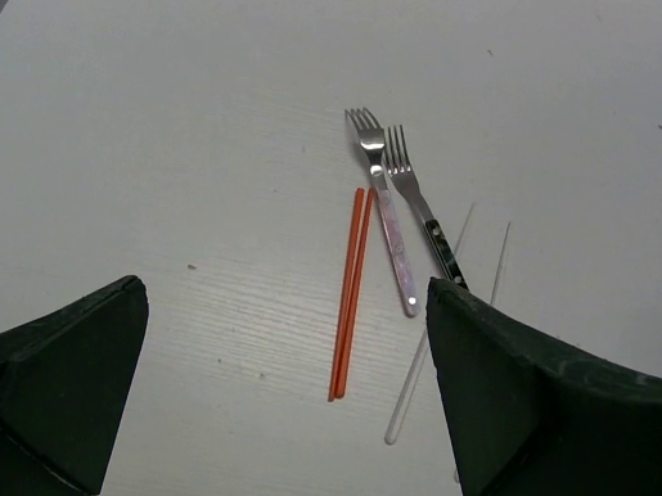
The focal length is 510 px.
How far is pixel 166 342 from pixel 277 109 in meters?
0.241

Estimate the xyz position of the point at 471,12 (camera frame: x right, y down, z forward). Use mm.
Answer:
(162, -273, 582)

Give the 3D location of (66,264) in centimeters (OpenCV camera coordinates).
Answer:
(-21.2, 1.3, 39.2)

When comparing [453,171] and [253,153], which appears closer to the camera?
[253,153]

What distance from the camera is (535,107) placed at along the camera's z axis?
1.786 feet

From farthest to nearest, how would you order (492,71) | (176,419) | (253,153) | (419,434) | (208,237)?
1. (492,71)
2. (253,153)
3. (208,237)
4. (419,434)
5. (176,419)

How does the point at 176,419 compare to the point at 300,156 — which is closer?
the point at 176,419

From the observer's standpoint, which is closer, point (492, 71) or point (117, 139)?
point (117, 139)

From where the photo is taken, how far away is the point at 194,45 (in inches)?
19.49

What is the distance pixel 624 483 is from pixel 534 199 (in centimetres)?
47.0

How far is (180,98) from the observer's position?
0.469 m

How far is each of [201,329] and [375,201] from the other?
0.193m

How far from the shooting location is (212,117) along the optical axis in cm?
46.7

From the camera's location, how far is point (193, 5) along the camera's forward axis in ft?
1.688

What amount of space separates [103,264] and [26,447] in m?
0.340

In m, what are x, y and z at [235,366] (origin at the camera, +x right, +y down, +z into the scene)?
(-0.073, 0.091, 0.387)

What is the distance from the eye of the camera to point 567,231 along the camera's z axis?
1.612 ft

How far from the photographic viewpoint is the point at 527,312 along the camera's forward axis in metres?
0.451

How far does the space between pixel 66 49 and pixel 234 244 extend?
26.2 cm

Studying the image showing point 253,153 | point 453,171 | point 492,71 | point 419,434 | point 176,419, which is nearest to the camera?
point 176,419

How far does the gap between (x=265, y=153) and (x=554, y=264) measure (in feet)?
0.936

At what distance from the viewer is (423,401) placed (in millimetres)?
405

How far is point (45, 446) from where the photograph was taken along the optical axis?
90mm
